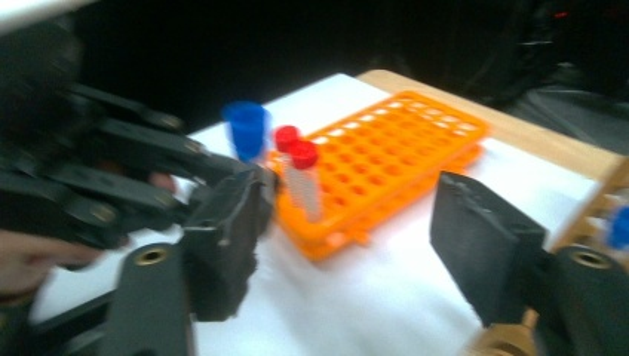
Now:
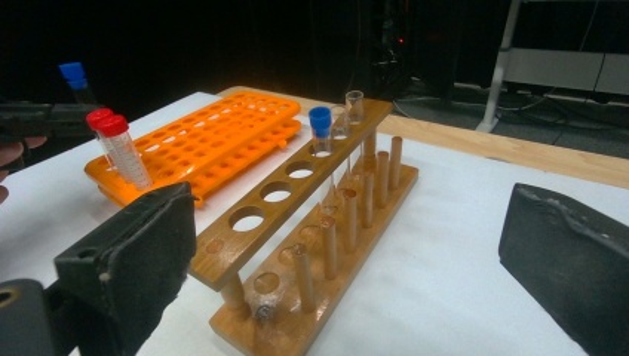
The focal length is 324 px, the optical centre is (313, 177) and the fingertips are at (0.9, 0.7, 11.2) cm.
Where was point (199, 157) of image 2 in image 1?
[376, 186]
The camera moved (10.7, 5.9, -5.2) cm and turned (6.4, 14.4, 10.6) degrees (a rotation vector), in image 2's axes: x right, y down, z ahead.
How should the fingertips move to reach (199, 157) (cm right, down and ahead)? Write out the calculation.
Same point in image 1: (376, 186)
Lens distortion: small
Without the rotation = (376, 186) rotated by (-6.4, -14.4, -10.6) degrees = (298, 218)
Disparity in x = 298 - 199 = 99 px
Pixels from centre = 298 - 313 = -15 px
Depth = (focal length * move right - pixels from centre * move ahead) / disparity = (324 * 10.7 - (-15) * (-5.2)) / 99 = (3466.8 - 78) / 99 = 3388.8 / 99 = 34.2 cm
Right of the camera = (x - centre x) * depth / focal length = (199 - 313) * 34.2 / 324 = -12.0 cm
Down from the camera = (y - centre y) * depth / focal length = (157 - 177) * 34.2 / 324 = -2.1 cm
Offset = (right, down, depth) - fingertips = (-12.0, -2.1, 34.2) - (0.9, 0.7, 11.2) = (-12.9, -2.8, 23.0) cm
Would closing now pinch that exact spot? no
